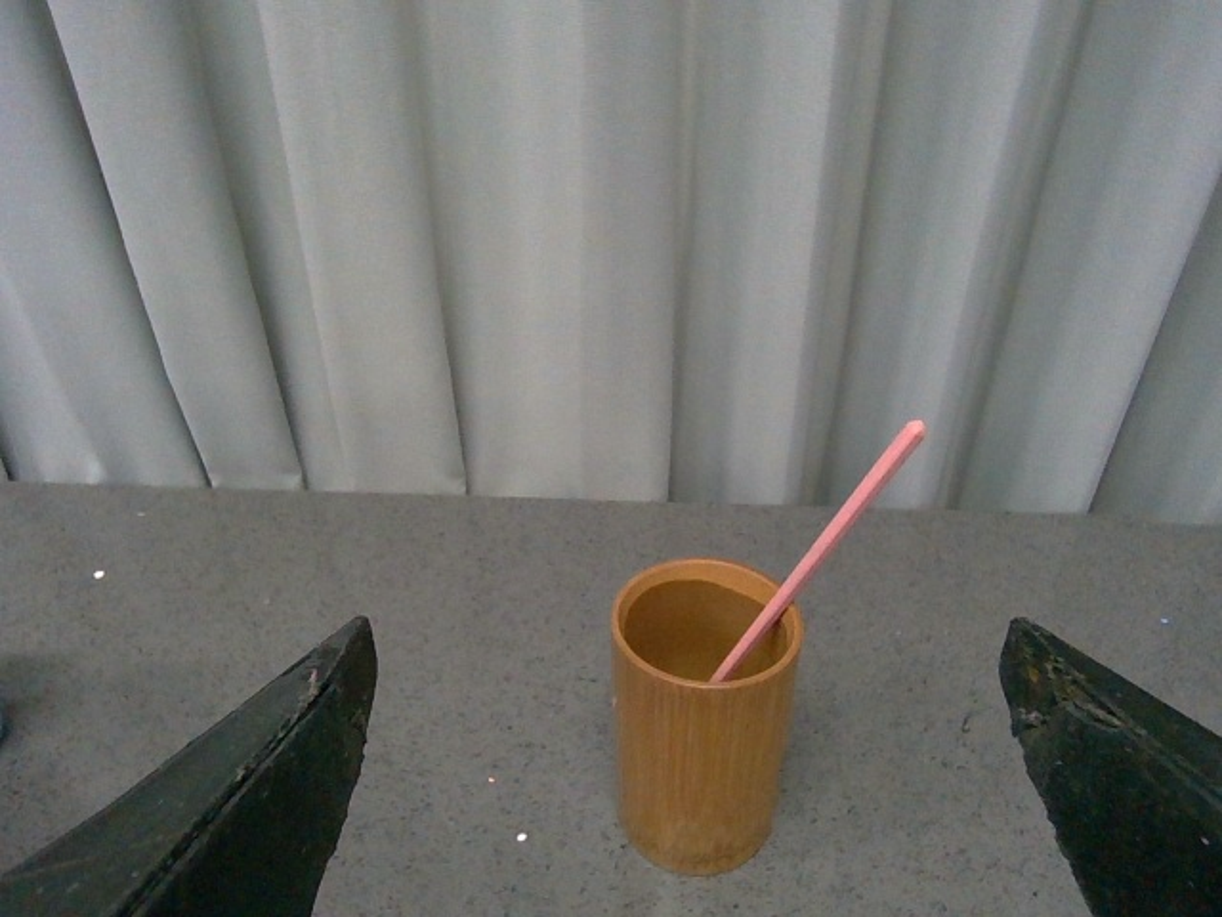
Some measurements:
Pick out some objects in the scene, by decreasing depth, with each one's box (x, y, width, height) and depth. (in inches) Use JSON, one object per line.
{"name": "gray curtain", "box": [0, 0, 1222, 522], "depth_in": 22.2}
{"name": "orange cup", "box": [611, 558, 193, 317], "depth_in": 12.5}
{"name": "pink straw", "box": [710, 420, 216, 264], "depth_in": 11.8}

